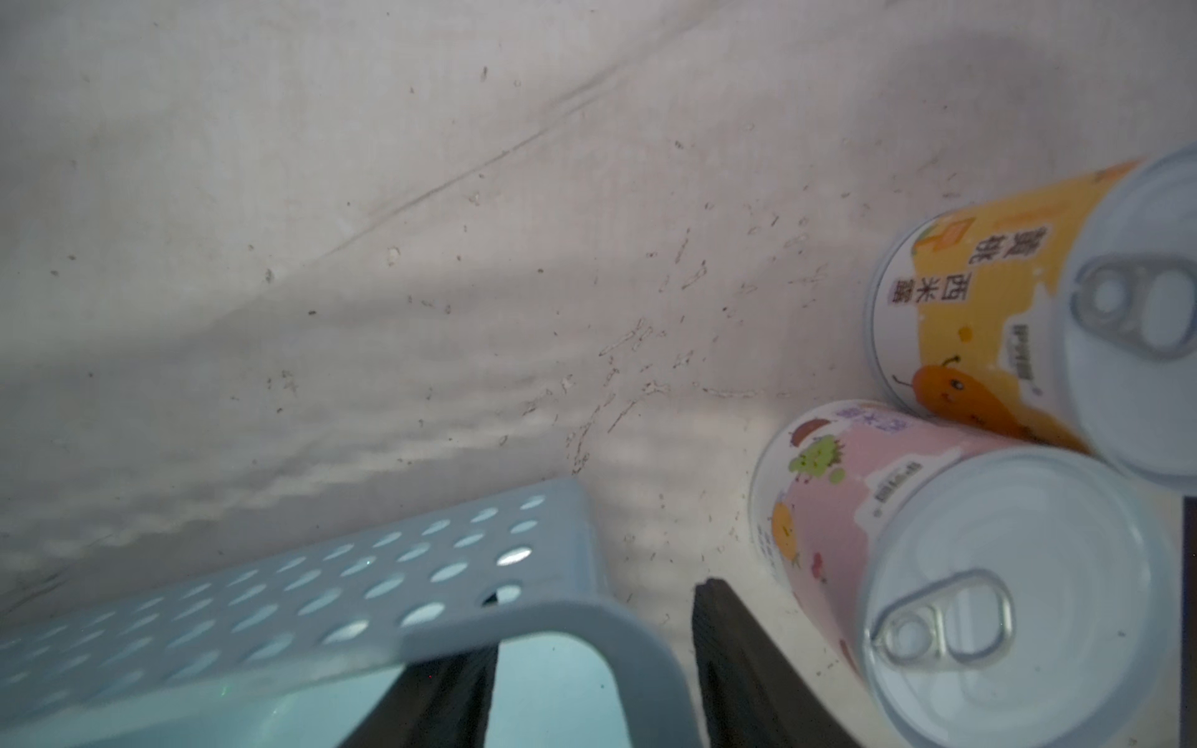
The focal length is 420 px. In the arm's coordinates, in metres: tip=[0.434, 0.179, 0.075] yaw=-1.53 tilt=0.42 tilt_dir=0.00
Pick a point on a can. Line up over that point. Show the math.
Can: pixel (1032, 302)
Spot straight below the gripper: (590, 508)
Offset right in the image ~ 0.101 m
Offset up in the image ~ 0.065 m
Image right, in the arm's axes = (cos(yaw), sin(yaw)) = (cos(-1.53), sin(-1.53)) = (0.041, -0.999)
Image up, in the arm's axes = (-sin(yaw), cos(yaw)) = (0.999, 0.041)
Move = offset right * image right + offset up * image up = 0.101 * (0.041, -0.999) + 0.065 * (0.999, 0.041) = (0.069, -0.098) m
New position = tip + move = (0.434, 0.179) + (0.069, -0.098) = (0.503, 0.081) m
Length of the move = sqrt(0.069**2 + (-0.098)**2) = 0.120 m
Lined up before moving (within 0.02 m)? 0.120 >= 0.02, so no
